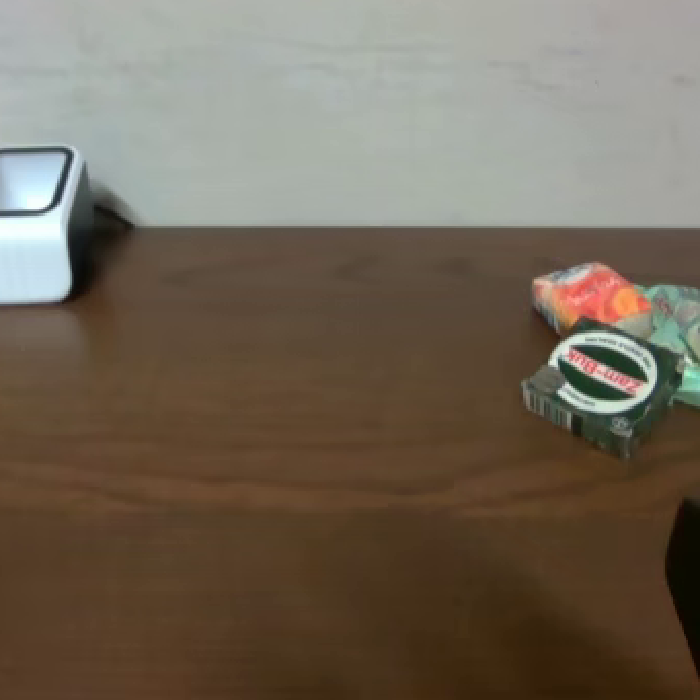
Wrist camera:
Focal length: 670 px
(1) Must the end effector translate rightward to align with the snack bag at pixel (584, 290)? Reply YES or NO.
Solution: YES
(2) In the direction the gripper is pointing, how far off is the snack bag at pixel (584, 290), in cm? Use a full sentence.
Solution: Along the tool axis, the snack bag at pixel (584, 290) sits beyond the tool tip by 33.9 cm.
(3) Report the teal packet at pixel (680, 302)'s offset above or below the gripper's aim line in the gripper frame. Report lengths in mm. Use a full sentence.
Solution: The gripper's vertical error to the teal packet at pixel (680, 302), expressed in its own frame, is 92 mm down.
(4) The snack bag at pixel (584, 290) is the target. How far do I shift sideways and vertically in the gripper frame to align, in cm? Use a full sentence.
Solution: Aligning the claw with the snack bag at pixel (584, 290) in the gripper frame takes 17.4 cm to the right and 8.9 cm down.
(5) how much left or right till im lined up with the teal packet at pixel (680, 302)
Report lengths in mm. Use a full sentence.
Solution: The TCP must translate sideways to align with the teal packet at pixel (680, 302), by 232 mm to the right.
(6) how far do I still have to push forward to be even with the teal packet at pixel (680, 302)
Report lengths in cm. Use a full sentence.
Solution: Projected onto the approach axis, the distance from the fingertips to the teal packet at pixel (680, 302) comes to 32.5 cm.
